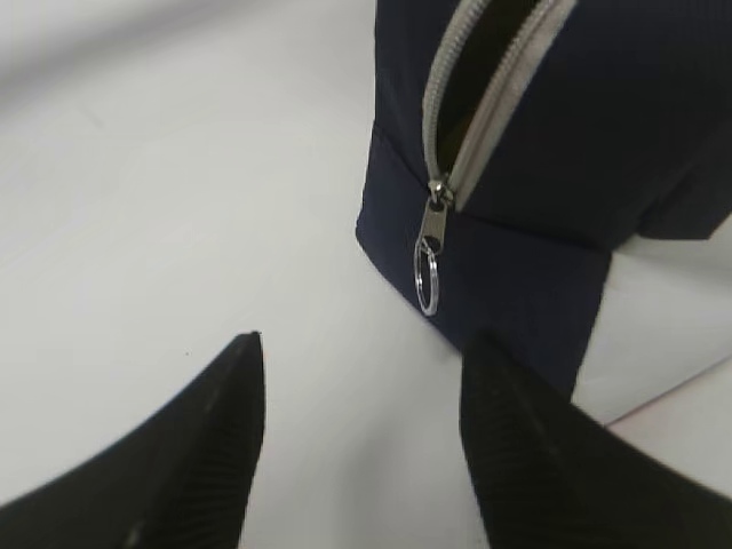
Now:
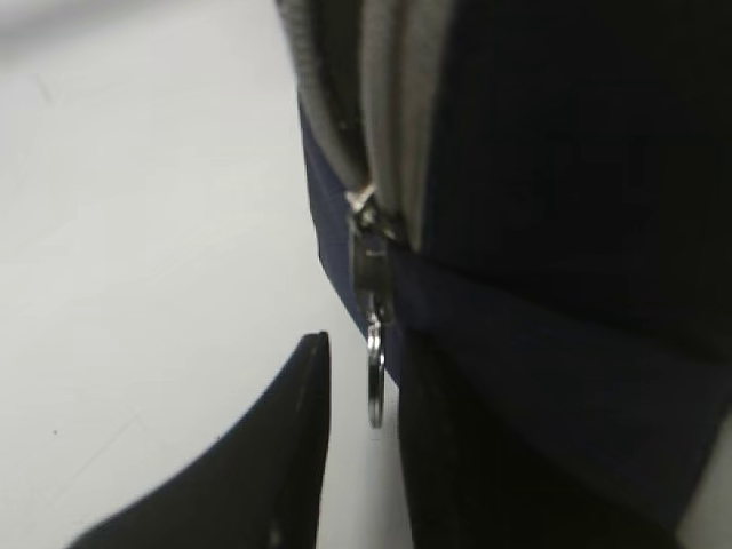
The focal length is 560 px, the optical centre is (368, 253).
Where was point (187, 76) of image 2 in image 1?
[209, 103]
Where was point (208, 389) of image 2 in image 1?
[284, 326]
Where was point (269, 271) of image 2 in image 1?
[310, 248]
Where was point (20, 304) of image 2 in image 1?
[122, 279]
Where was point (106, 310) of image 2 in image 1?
[194, 280]
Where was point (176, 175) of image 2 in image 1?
[222, 181]
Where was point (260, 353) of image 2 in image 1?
[316, 302]
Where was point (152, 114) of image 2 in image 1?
[189, 134]
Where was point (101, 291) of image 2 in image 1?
[185, 267]
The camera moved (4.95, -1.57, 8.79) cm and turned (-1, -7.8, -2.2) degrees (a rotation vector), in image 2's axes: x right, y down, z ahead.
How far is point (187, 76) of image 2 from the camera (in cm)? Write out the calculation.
Same point in image 1: (209, 103)
Lens distortion: small
Without the rotation = (209, 103) rotated by (1, 7.8, 2.2) degrees = (294, 92)
Shift in x = 294 - 187 = 107 px
Pixels from centre = 294 - 368 = -74 px
Depth = (focal length · move right - pixels from centre · move ahead) / shift = (560 · 4.95 - (-74) · 8.79) / 107 = (2772 - (-650.46)) / 107 = 3422.46 / 107 = 32.0 cm
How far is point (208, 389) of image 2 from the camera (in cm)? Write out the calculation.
Same point in image 1: (284, 326)
Lens distortion: small
Without the rotation = (284, 326) rotated by (1, 7.8, 2.2) degrees = (358, 314)
Shift in x = 358 - 208 = 150 px
Pixels from centre = 358 - 368 = -10 px
Depth = (focal length · move right - pixels from centre · move ahead) / shift = (560 · 4.95 - (-10) · 8.79) / 150 = (2772 - (-87.9)) / 150 = 2859.9 / 150 = 19.1 cm
